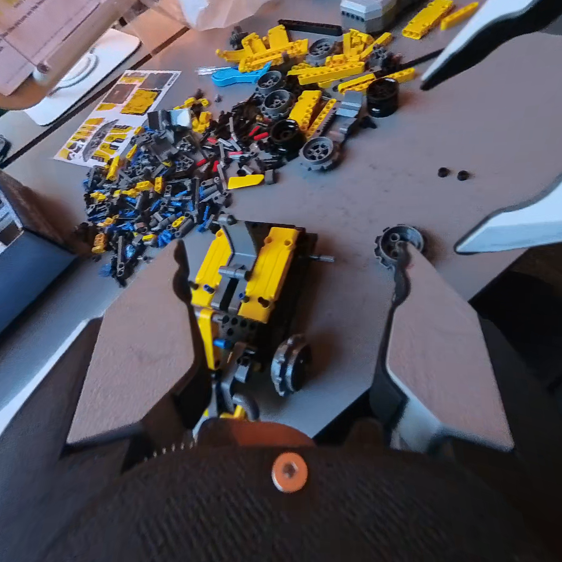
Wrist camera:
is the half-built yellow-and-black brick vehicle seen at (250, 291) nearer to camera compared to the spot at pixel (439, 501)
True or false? False
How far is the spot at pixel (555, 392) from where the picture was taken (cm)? Approximately 23 cm
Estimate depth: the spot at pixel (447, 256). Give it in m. Approximately 0.21 m
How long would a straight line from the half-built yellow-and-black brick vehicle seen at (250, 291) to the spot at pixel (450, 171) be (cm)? Approximately 19 cm
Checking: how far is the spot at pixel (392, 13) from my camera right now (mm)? Approximately 309 mm
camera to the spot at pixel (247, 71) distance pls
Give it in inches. Approximately 14 in
